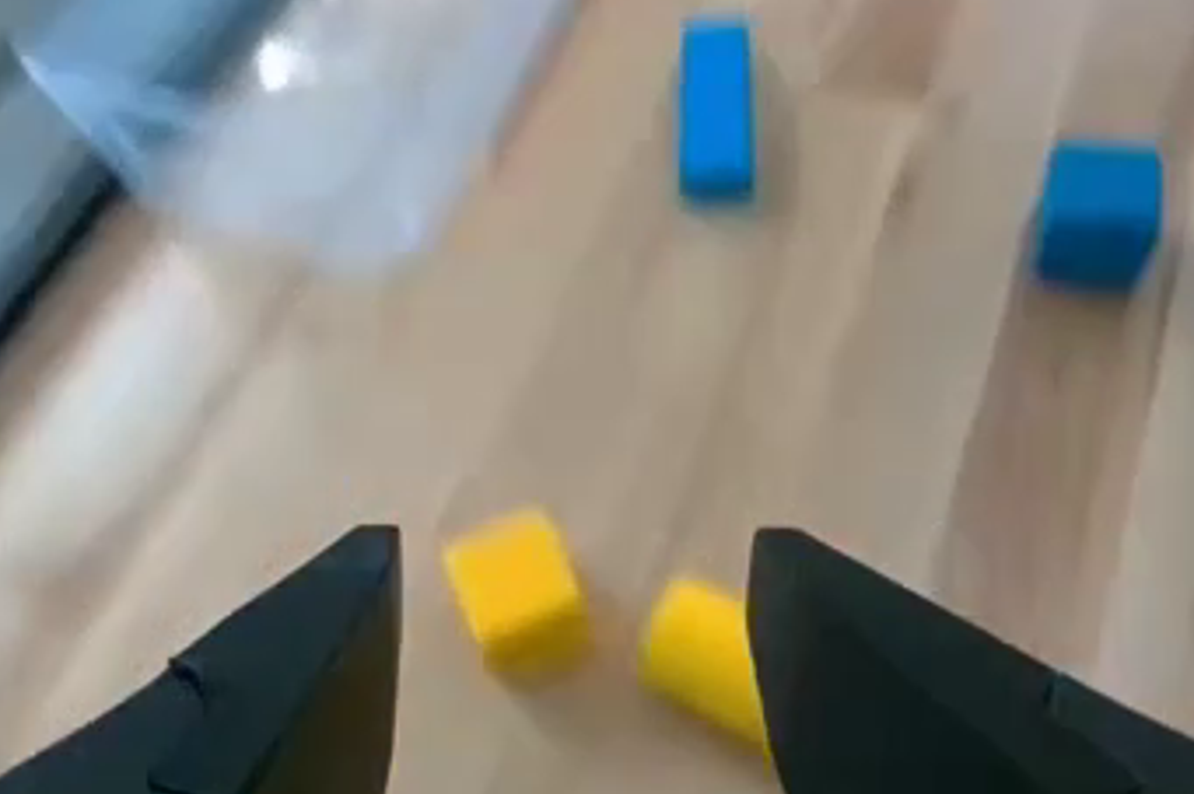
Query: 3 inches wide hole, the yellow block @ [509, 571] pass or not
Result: yes
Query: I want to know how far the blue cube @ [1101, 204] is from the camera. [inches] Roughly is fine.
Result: 13 inches
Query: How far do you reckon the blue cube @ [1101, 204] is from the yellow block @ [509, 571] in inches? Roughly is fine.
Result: 8 inches
